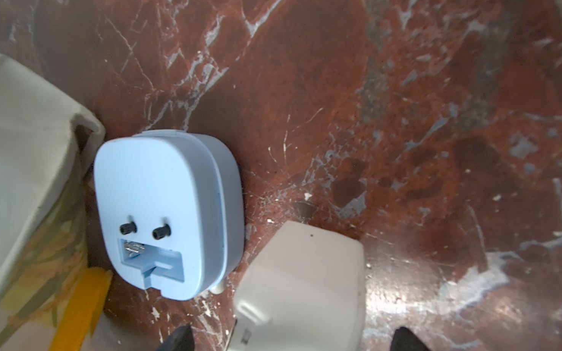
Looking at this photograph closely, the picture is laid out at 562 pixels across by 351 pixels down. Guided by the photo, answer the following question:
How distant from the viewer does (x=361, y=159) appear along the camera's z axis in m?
0.126

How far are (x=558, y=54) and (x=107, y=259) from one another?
33.0 cm

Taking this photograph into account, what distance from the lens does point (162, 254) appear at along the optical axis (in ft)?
0.514

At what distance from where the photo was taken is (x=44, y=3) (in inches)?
9.18

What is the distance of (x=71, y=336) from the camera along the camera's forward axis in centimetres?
17.5

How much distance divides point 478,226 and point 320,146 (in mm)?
79

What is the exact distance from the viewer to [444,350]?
0.118 metres

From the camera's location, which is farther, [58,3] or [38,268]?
[58,3]

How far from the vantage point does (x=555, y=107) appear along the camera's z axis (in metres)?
0.091

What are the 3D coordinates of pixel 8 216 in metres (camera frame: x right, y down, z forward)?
(-0.159, 0.023, 0.154)

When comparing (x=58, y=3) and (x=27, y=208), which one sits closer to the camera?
(x=27, y=208)

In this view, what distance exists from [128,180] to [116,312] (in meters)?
0.183

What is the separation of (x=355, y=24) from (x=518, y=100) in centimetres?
7.2

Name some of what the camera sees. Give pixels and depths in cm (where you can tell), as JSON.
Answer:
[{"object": "white alarm clock", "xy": [300, 297]}, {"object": "blue alarm clock", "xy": [166, 215], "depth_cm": 13.9}]

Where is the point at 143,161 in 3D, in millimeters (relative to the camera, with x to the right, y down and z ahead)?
(-74, -7, 141)

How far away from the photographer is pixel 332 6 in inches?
4.88

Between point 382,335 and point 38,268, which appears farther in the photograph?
point 38,268

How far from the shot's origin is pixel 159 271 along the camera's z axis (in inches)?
6.18
